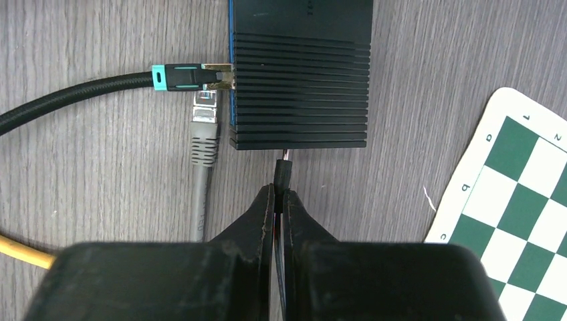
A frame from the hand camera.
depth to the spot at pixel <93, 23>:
13 centimetres
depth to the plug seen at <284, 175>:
14 centimetres
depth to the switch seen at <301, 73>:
13 centimetres
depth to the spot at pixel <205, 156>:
15 centimetres
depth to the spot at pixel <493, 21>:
18 centimetres
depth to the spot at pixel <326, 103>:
13 centimetres
